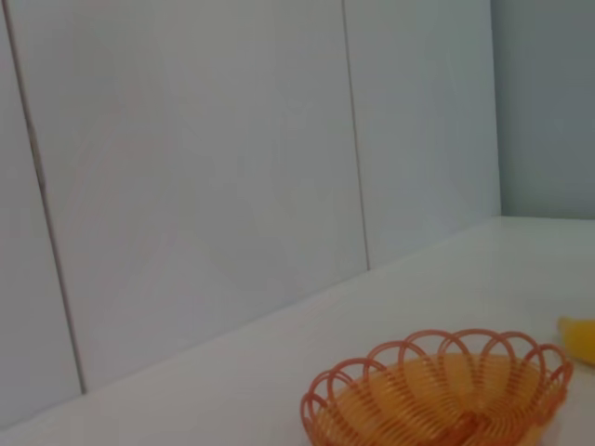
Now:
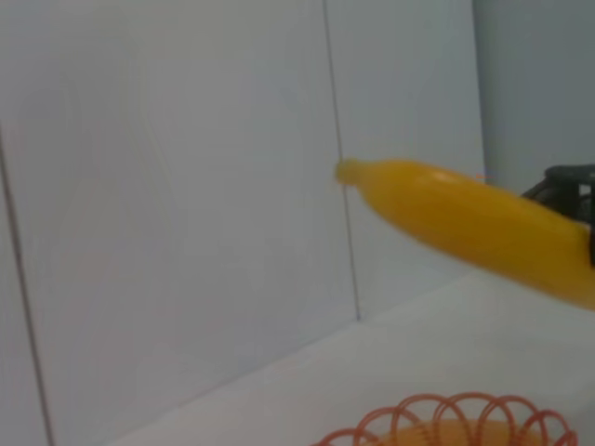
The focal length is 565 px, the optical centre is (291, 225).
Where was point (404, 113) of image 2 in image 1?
[418, 64]
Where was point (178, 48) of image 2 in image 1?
out of view
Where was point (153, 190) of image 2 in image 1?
[171, 137]
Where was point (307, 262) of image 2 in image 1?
[319, 211]
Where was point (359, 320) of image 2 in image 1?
[368, 270]
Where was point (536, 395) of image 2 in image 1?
[537, 336]
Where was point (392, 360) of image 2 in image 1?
[400, 305]
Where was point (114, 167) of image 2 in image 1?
[133, 114]
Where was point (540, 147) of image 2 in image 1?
[553, 100]
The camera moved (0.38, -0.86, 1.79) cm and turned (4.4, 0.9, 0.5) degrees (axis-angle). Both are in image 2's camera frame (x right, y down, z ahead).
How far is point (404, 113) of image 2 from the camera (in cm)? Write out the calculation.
Match in image 1: (418, 64)
Lens distortion: small
Corrected for the turn = (418, 64) rotated by (-4.4, -0.9, -0.5) degrees = (405, 109)
Disparity in y = 109 - 113 = -4 px, too small to triangulate
Estimated depth ~ 79.4 cm
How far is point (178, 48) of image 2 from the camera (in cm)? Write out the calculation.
Match in image 1: out of view, so can't triangulate
Estimated depth ~ 53.5 cm
